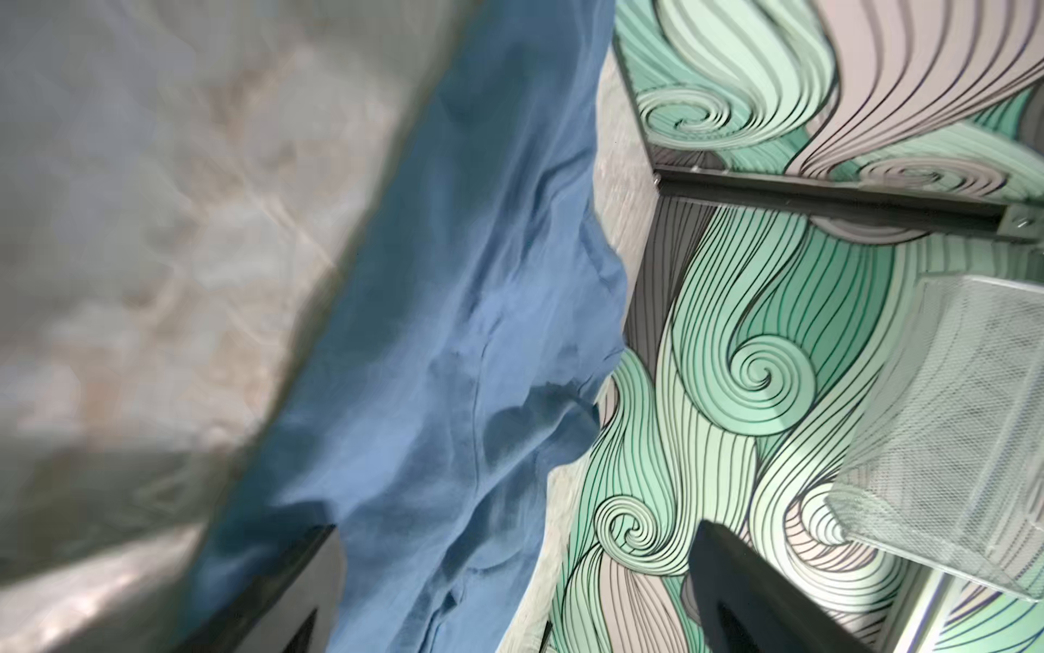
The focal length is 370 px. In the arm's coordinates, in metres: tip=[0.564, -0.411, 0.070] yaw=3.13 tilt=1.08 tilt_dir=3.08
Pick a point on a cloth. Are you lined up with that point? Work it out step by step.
Cloth: at (453, 339)
Spot straight below the gripper: (374, 461)
Gap right in the image ~ 0.036 m
Gap up in the image ~ 0.025 m
Image right, in the arm's axes = (cos(yaw), sin(yaw)) = (cos(3.13), sin(3.13)) = (-1.000, 0.012)
Image up, in the arm's axes = (-sin(yaw), cos(yaw)) = (-0.012, -1.000)
Move = gap right * image right + gap up * image up = 0.036 * (-1.000, 0.012) + 0.025 * (-0.012, -1.000) = (-0.036, -0.025) m
Target = tip + move = (0.564, -0.411) + (-0.036, -0.025) = (0.528, -0.436) m
Distance to move = sqrt((-0.036)**2 + (-0.025)**2) = 0.044 m
Lined up (within 0.02 m)? 0.044 >= 0.02, so no
